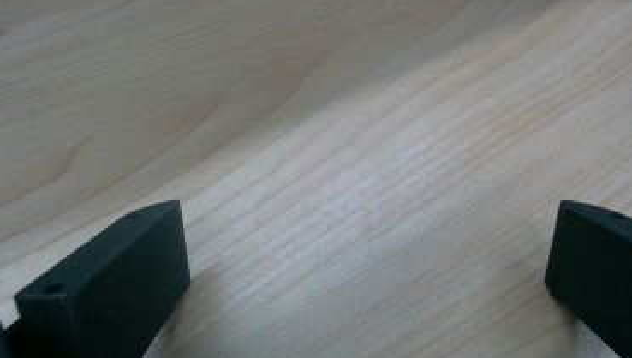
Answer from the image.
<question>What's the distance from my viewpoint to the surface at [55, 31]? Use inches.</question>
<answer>The depth is 8.6 in.</answer>
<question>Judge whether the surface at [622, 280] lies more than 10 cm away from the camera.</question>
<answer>No.</answer>
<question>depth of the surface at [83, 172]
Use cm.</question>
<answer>15.1 cm.</answer>
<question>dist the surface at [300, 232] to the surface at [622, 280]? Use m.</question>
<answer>Best guess: 0.091 m.</answer>
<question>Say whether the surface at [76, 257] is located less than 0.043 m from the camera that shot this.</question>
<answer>No.</answer>
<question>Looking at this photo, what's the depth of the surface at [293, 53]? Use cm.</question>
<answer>It's about 20.2 cm away.</answer>
